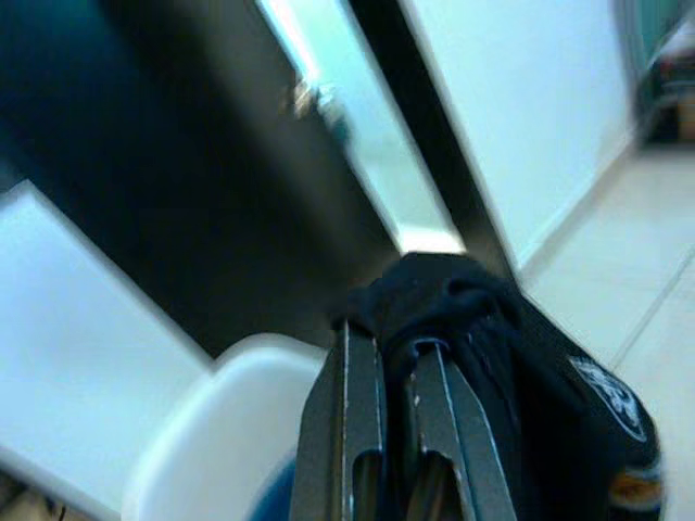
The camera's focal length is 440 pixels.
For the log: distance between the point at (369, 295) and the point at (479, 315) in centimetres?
2.5 cm
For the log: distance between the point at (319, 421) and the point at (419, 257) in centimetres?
6.3 cm
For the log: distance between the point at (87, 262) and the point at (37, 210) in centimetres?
11.7 cm
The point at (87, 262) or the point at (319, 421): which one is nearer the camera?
The point at (319, 421)
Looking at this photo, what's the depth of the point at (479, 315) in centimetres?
10.0 cm
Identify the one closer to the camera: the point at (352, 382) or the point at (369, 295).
The point at (352, 382)
